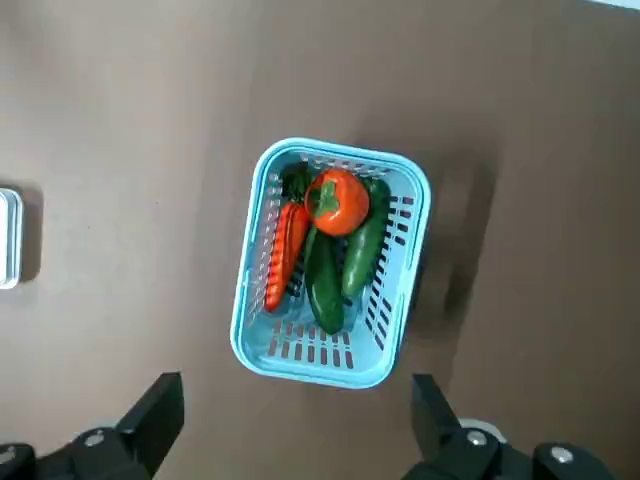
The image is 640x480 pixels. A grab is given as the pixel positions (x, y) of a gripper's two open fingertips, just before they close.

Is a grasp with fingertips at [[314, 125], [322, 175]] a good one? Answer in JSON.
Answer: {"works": true}

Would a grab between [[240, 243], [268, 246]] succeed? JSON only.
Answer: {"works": true}

